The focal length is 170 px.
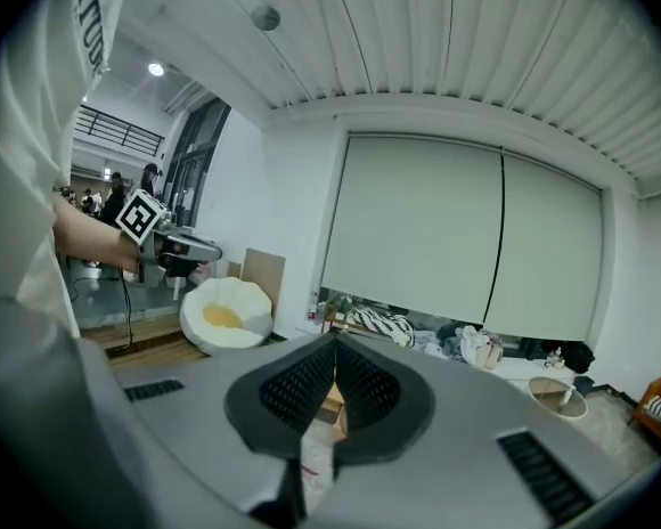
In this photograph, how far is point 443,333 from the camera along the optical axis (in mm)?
1681

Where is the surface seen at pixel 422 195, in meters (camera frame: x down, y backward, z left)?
(-0.678, -1.503, -0.910)

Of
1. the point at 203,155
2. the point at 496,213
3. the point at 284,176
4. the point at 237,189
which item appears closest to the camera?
the point at 496,213

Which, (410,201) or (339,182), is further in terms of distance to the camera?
(339,182)

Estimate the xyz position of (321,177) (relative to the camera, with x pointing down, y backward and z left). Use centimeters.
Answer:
(-91.6, -168.6, 9.6)

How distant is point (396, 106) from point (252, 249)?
227.7 cm

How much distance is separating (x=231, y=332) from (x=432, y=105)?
289.8 centimetres

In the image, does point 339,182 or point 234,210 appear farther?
point 234,210

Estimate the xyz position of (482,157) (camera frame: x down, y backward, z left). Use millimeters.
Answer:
(-1086, -1227, -1579)

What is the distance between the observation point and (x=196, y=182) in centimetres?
317.8

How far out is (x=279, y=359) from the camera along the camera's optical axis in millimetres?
81

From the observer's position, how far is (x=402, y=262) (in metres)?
1.61

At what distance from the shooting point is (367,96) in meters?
1.35

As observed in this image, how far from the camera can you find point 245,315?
1.73 m

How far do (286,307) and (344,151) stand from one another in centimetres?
191.1

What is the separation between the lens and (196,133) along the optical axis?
3350mm

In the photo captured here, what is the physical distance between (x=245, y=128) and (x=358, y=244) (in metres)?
2.62

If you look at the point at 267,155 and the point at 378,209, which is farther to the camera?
the point at 267,155

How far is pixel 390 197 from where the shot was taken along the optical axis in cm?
162.3

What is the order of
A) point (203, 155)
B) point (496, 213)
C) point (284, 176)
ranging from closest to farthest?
point (496, 213)
point (284, 176)
point (203, 155)

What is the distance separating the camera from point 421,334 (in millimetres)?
1609

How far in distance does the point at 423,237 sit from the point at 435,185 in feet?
1.83

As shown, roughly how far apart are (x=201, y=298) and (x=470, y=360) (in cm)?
264.0
